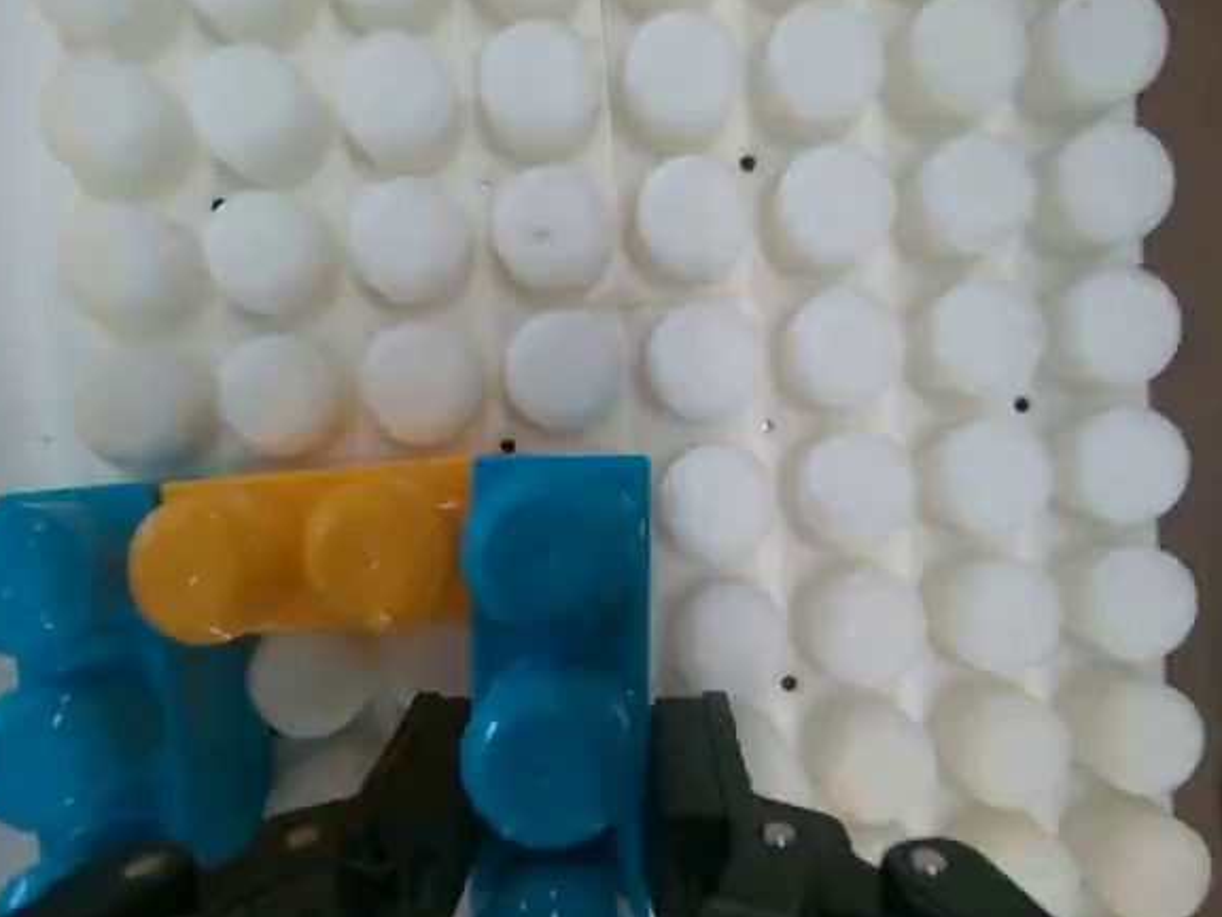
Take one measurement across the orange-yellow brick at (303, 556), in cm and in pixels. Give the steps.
True size ≈ 3.0 cm
Opposite edges: (296, 471), (310, 630)
Size in the image = √((310 - 296)² + (630 - 471)²) = 160 px
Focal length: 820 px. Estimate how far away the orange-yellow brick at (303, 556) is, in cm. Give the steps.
Depth = focal length × true size / size in the image = 820 × 3.0 / 160 = 15.4 cm
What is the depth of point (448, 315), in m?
0.187
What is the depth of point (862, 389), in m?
0.182
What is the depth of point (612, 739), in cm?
11.6
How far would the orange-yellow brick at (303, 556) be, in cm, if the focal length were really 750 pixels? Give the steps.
Depth = focal length × true size / size in the image = 750 × 3.0 / 160 = 14.1 cm
